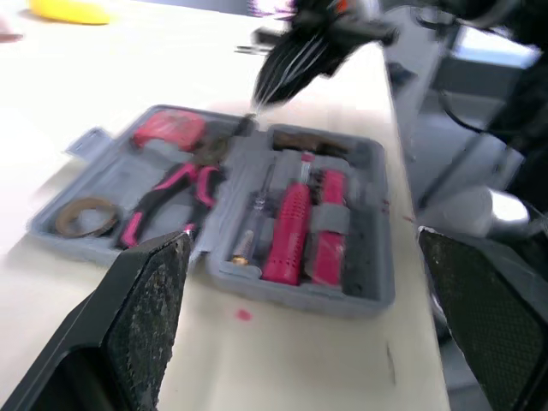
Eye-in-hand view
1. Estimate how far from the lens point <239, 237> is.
23.8 centimeters
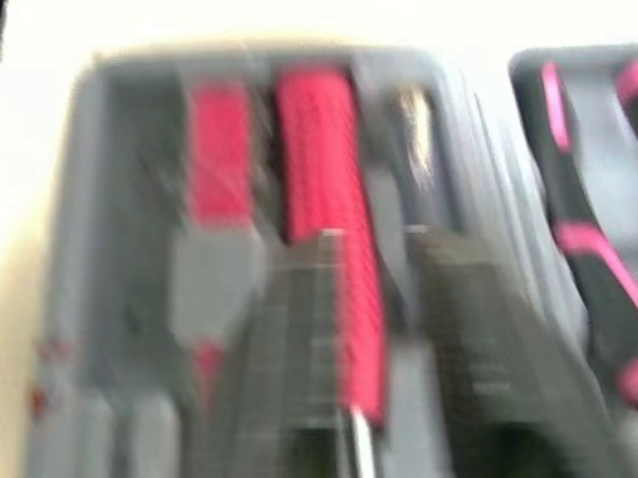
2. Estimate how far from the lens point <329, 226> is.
15.5 centimeters
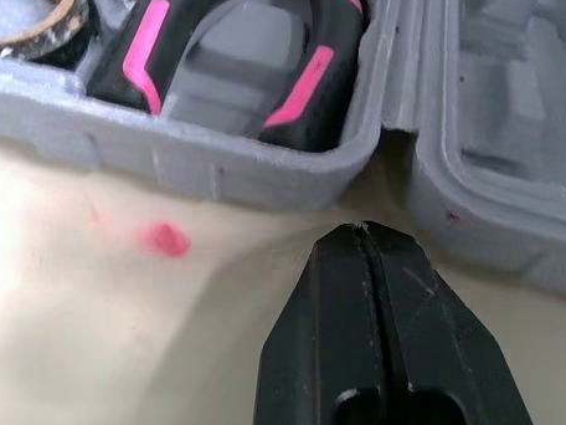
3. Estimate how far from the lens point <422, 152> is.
8.8 centimeters
